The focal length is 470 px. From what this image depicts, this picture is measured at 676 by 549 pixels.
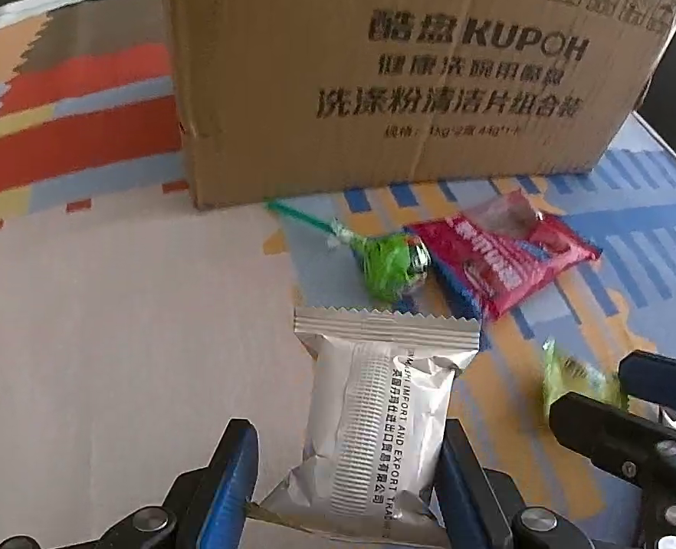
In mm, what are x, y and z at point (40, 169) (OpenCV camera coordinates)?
(-163, -60, 217)

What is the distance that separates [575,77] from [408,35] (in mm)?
90

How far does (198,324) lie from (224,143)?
0.07 m

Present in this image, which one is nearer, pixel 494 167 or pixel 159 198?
pixel 159 198

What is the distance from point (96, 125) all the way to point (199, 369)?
0.581ft

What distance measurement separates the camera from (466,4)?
0.482 feet

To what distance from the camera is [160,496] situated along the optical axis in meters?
0.13

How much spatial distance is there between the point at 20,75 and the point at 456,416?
386 millimetres

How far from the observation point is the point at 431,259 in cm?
19.0

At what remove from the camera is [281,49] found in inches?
5.81

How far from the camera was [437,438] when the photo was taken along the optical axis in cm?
10.3

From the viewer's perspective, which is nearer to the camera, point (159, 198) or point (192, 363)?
point (192, 363)

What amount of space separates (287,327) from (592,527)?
0.14 meters

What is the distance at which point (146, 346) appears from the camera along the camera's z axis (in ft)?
0.53

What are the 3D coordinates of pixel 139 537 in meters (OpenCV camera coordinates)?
(-0.035, 0.045, 0.068)

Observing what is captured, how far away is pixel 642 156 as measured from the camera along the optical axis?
0.29 meters

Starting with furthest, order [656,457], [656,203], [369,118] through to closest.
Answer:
1. [656,203]
2. [369,118]
3. [656,457]

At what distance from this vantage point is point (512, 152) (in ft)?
0.74

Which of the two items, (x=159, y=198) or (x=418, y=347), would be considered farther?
(x=159, y=198)

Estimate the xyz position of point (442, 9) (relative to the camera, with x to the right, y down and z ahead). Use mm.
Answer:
(37, -96, 147)

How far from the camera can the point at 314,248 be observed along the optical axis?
0.20 meters

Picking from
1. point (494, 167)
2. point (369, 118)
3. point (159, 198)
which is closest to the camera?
point (369, 118)

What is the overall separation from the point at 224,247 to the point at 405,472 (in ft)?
0.42
